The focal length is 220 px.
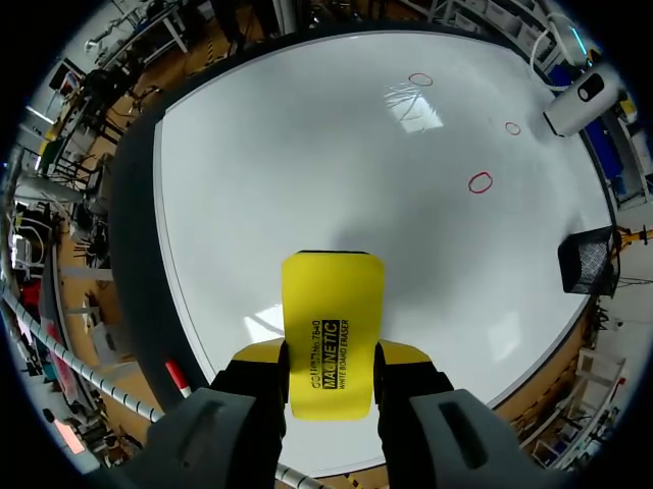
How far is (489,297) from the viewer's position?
0.174 metres

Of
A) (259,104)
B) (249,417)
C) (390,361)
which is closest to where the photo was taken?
(249,417)

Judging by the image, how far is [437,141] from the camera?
192 mm

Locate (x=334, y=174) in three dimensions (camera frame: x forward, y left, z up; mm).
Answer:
(193, -2, 70)

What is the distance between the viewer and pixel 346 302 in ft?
0.315

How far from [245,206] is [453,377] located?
275mm

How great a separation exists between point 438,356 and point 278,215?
0.205 metres

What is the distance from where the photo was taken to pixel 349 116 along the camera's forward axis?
199 millimetres

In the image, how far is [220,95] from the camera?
21.4 centimetres

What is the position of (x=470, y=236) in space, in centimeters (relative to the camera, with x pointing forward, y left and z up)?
(18.1, -13.8, 1.3)

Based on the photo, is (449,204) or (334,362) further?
(449,204)

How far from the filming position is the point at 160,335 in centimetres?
18.8

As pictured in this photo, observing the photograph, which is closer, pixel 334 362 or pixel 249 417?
pixel 249 417

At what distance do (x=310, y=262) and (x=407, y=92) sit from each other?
9.75 inches

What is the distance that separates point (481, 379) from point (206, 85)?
0.551m

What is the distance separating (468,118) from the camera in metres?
0.194

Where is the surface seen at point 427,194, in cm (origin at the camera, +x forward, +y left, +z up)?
(18.7, -9.1, 5.3)

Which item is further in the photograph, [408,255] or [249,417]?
[408,255]

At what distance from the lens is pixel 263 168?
197mm

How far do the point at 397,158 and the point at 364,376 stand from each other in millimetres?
189

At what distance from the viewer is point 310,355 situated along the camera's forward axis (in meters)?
0.096

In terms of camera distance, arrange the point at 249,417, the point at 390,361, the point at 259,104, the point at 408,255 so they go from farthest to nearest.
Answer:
the point at 259,104
the point at 408,255
the point at 390,361
the point at 249,417

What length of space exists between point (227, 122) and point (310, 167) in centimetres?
13.3
